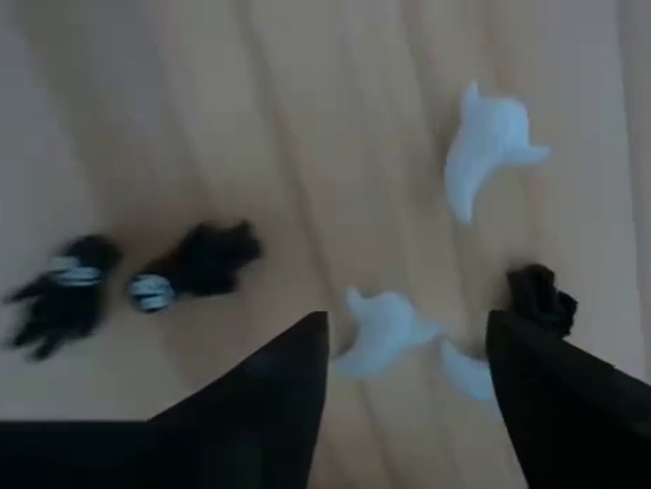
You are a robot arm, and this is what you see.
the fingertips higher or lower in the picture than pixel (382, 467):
higher
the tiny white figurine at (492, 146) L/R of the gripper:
right
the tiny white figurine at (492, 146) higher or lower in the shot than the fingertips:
higher
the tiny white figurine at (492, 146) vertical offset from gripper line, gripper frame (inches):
up by 1.6
